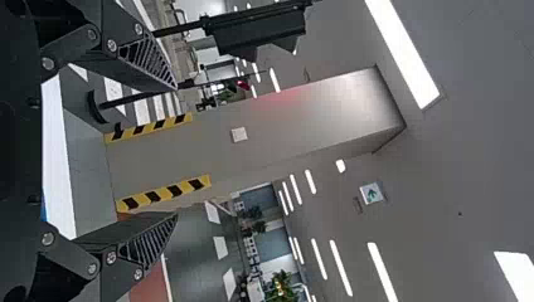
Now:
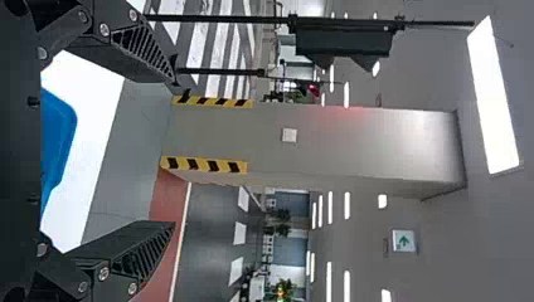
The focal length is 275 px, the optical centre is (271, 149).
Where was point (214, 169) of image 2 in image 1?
[178, 193]
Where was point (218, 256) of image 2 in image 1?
[208, 276]
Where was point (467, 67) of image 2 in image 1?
[372, 24]
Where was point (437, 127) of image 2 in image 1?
[366, 84]
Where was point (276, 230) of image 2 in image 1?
[253, 230]
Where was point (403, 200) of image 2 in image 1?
[358, 158]
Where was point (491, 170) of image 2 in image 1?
[421, 105]
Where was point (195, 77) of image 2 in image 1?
[121, 108]
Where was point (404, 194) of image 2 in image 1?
[358, 152]
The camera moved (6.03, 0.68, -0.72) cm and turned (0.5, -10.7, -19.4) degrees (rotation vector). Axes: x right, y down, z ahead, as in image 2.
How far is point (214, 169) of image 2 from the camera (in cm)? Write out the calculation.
In image 1: (178, 193)
Lens distortion: small
Without the rotation = (178, 193) rotated by (-0.5, 10.7, 19.4) degrees = (222, 170)
Disparity in x = 222 - 214 = 8 px, too small to triangulate
Depth by eye ~ 246.7 cm
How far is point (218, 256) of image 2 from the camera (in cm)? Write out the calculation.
In image 1: (208, 276)
Lens distortion: small
Without the rotation = (208, 276) rotated by (-0.5, 10.7, 19.4) degrees = (222, 255)
Disparity in x = 222 - 218 = 4 px, too small to triangulate
Depth by eye ~ 507.4 cm
